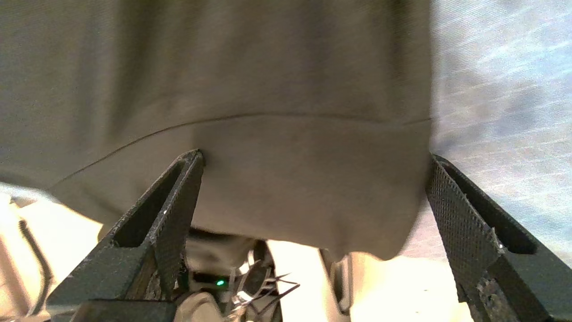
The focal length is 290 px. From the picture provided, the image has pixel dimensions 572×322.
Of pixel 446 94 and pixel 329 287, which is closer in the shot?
pixel 446 94

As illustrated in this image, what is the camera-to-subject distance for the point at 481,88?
93 millimetres

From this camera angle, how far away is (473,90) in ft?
0.31

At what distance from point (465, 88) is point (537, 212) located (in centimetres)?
5.0

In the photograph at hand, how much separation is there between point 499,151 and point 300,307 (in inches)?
20.01

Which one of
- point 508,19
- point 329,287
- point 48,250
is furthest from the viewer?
point 48,250

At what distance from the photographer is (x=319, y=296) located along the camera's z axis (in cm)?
51.3

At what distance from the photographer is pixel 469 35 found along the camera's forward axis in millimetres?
87

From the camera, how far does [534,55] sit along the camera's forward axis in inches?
3.21

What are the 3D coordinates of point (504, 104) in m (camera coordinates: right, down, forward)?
(0.069, -0.018, 0.091)

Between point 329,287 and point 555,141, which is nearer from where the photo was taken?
point 555,141

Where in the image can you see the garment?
[290,67]

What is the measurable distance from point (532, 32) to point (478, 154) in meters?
0.04

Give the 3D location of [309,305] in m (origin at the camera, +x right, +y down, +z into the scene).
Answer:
(0.040, 0.260, 0.521)

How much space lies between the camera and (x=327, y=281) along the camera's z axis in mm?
512

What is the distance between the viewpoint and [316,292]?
51.1 centimetres

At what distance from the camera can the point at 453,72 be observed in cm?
9.4
